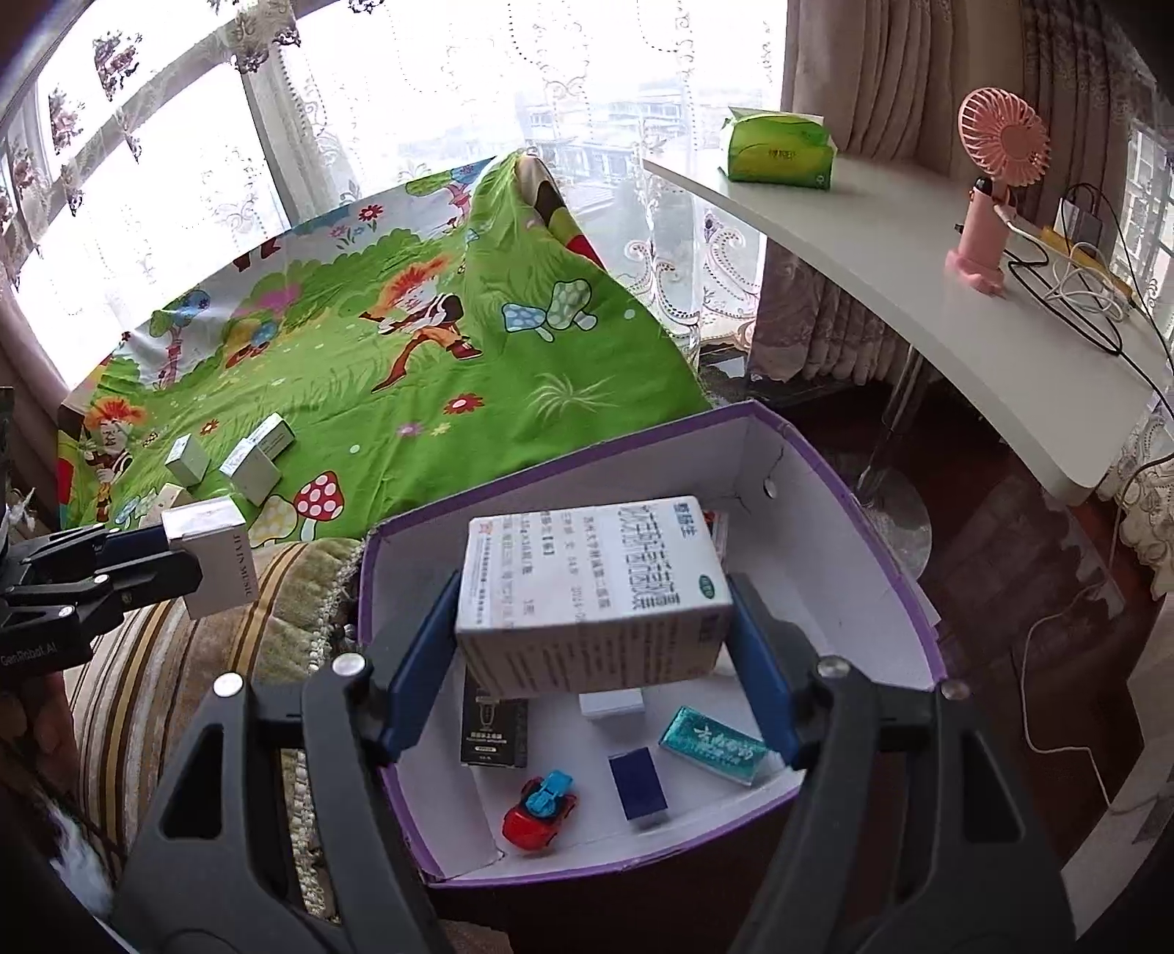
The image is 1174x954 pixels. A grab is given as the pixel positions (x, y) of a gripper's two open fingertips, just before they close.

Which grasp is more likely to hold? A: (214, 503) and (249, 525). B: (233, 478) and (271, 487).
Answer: B

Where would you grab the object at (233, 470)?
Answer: [[233, 512], [282, 450]]

